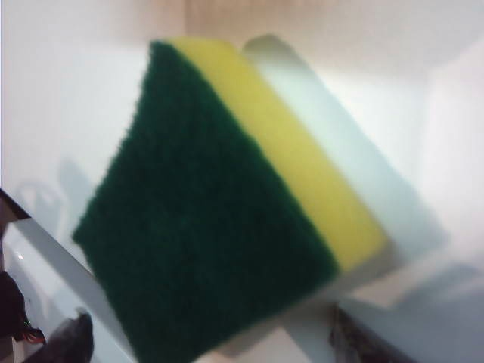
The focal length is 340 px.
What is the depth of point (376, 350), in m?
0.08
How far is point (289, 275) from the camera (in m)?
0.07
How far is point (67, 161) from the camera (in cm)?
20.9
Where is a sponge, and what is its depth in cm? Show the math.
Location: (221, 215)
Opposite edges: (141, 95), (272, 314)
Span in pixels = sqrt((272 - 141)^2 + (314 - 95)^2) = 255 px
Real span ≈ 6.7 cm
Depth = focal length * real span / span in pixels = 340 * 6.7 / 255 = 8.9 cm
